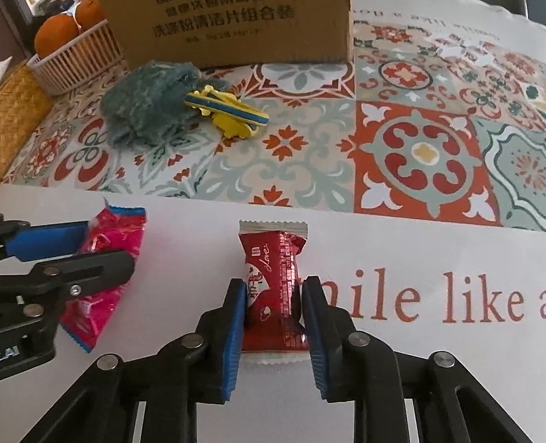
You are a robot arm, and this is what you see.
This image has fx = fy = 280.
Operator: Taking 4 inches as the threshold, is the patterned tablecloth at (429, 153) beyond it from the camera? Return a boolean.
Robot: true
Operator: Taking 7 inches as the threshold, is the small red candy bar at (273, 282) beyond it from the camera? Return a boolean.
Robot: false
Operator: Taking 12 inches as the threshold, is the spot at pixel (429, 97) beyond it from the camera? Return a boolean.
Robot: false
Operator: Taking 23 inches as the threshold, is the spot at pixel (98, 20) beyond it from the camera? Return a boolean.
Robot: false
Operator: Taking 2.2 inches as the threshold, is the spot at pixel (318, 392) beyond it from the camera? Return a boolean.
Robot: true
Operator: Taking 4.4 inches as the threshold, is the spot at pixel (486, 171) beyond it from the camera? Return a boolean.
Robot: true
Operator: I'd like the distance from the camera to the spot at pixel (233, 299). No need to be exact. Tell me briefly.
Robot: Measured from the camera, the spot at pixel (233, 299) is 4 inches away.
